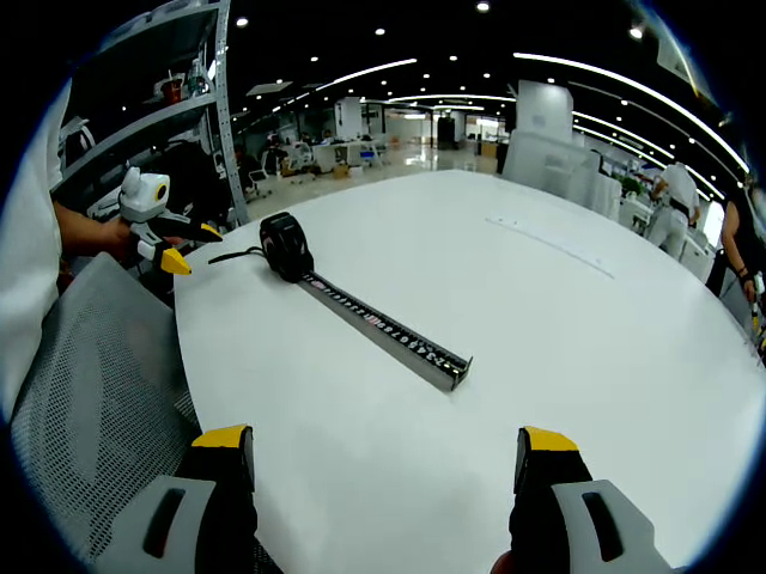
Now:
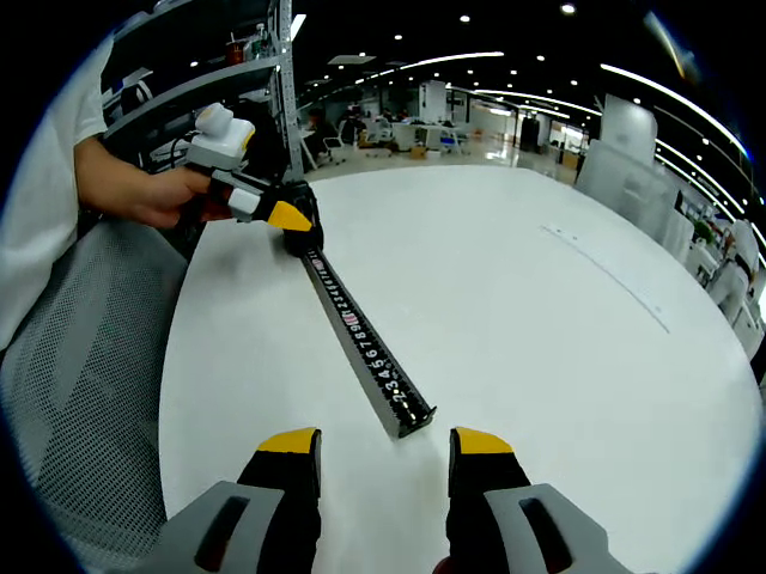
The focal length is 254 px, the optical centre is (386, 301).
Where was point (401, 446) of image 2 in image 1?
[454, 397]
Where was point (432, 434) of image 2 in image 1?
[472, 382]
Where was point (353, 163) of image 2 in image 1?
[281, 193]
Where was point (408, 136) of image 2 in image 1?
[329, 157]
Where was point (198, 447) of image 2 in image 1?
[274, 471]
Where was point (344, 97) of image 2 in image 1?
[262, 127]
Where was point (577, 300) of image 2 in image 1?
[531, 268]
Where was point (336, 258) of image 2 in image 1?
[330, 276]
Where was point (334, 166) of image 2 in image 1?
[263, 199]
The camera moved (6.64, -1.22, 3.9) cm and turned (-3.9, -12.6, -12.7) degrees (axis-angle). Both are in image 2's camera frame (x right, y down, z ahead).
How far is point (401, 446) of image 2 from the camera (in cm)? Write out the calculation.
In image 1: (454, 397)
Lens distortion: too large to triangulate
Depth ≈ 14.0 cm
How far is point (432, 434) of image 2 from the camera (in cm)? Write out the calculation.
In image 1: (472, 382)
Lens distortion: too large to triangulate
Depth ≈ 14.5 cm
